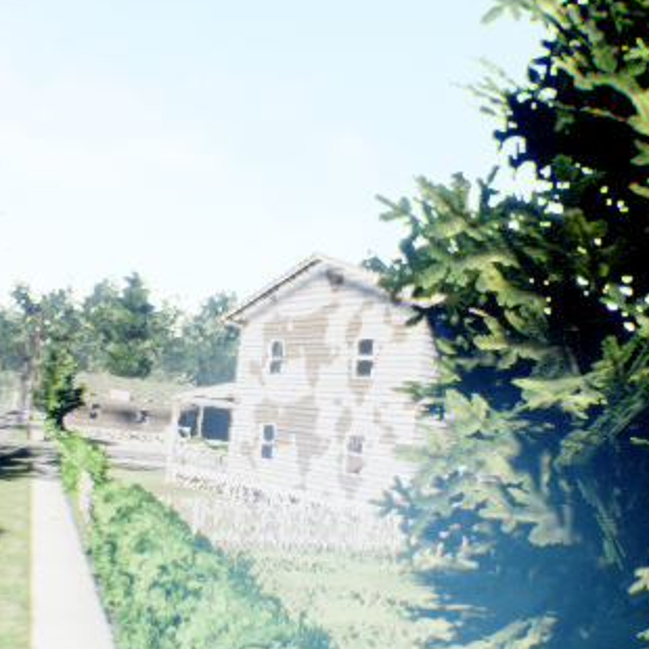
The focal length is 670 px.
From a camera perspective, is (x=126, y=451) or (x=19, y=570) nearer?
(x=19, y=570)

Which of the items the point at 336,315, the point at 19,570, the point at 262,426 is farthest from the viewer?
the point at 262,426

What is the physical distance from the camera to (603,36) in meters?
12.2

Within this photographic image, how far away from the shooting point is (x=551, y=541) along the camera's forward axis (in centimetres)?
898

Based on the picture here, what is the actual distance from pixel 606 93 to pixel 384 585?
35.4 ft

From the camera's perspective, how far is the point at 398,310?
77.4 feet

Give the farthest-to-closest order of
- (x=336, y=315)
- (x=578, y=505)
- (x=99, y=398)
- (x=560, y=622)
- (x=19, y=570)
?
1. (x=99, y=398)
2. (x=336, y=315)
3. (x=19, y=570)
4. (x=560, y=622)
5. (x=578, y=505)

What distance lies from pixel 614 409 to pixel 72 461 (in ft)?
67.6

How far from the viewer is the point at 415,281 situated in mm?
11102

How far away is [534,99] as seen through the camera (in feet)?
39.6

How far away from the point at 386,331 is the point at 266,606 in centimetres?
1792

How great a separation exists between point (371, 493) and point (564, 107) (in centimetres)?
1522

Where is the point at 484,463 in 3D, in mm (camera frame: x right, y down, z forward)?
(2135, 1917, 8902)

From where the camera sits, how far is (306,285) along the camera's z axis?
89.8 ft

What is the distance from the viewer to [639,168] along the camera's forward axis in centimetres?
1144

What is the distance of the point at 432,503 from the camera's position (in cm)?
867

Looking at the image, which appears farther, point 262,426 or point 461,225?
point 262,426

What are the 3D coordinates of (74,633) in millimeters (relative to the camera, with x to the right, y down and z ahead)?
(-3740, 4621, 9261)

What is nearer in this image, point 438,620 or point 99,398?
point 438,620

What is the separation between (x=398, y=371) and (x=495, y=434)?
557 inches

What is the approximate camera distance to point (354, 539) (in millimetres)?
18983

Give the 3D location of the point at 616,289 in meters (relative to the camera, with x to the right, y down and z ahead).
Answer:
(3.33, -0.33, 7.98)

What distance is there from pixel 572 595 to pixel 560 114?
772 centimetres
